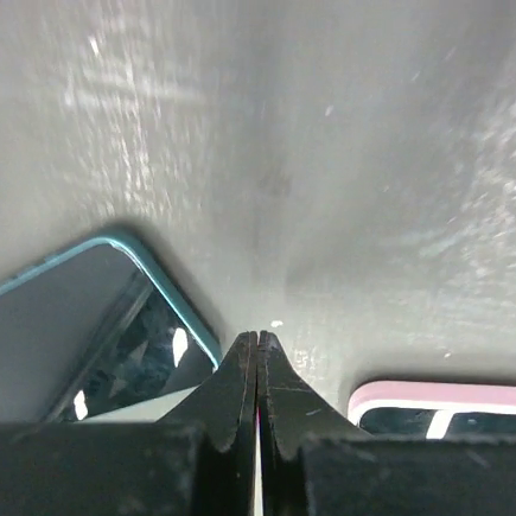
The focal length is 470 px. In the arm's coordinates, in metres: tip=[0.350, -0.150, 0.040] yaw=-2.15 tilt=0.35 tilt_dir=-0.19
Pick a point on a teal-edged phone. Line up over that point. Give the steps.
Teal-edged phone: at (61, 344)
Going straight down, the gripper lands at: (267, 307)
Error right in the picture ≈ -0.088 m
Error up in the picture ≈ -0.026 m
Picture right, in the arm's axes = (cos(yaw), sin(yaw)) = (cos(-2.15), sin(-2.15)) = (-0.547, -0.837)
Picture up, in the arm's axes = (-sin(yaw), cos(yaw)) = (0.837, -0.547)
Move = error right × picture right + error up × picture up = -0.088 × (-0.547, -0.837) + (-0.026) × (0.837, -0.547) = (0.026, 0.088) m
Target = tip + move = (0.350, -0.150) + (0.026, 0.088) = (0.376, -0.062) m
Length of the move = √(0.026² + 0.088²) = 0.092 m
Lined up before moving (within 0.02 m)? 0.092 ≥ 0.02, so no
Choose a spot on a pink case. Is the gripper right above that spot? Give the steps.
Pink case: at (457, 409)
Going straight down, the gripper lands at: (267, 307)
Error right in the picture ≈ 0.070 m
Error up in the picture ≈ -0.030 m
Picture right, in the arm's axes = (cos(yaw), sin(yaw)) = (cos(-2.15), sin(-2.15)) = (-0.547, -0.837)
Picture up, in the arm's axes = (-sin(yaw), cos(yaw)) = (0.837, -0.547)
Move = error right × picture right + error up × picture up = 0.070 × (-0.547, -0.837) + (-0.030) × (0.837, -0.547) = (-0.063, -0.042) m
Target = tip + move = (0.350, -0.150) + (-0.063, -0.042) = (0.287, -0.192) m
Length of the move = √((-0.063)² + (-0.042)²) = 0.076 m
Lined up (within 0.02 m)? 0.076 ≥ 0.02, so no
